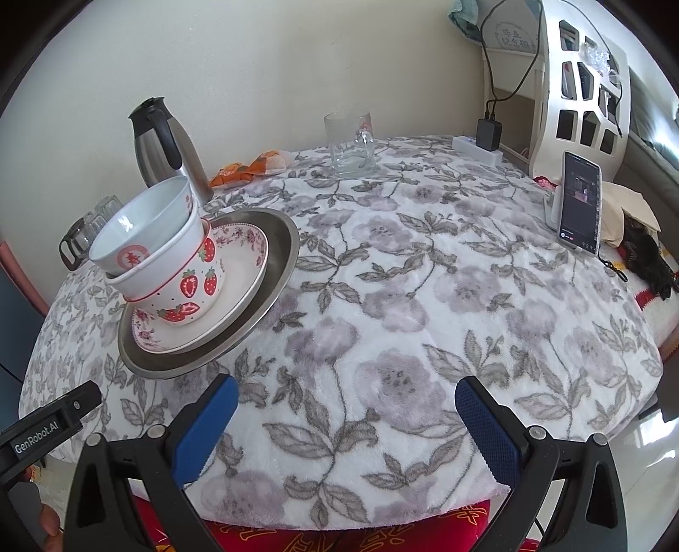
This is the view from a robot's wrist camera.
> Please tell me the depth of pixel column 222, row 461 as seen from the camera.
Depth: 17.1 cm.
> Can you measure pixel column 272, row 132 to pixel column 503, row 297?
Somewhere around 62.9 cm.
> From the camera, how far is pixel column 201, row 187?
The depth is 44.3 cm.
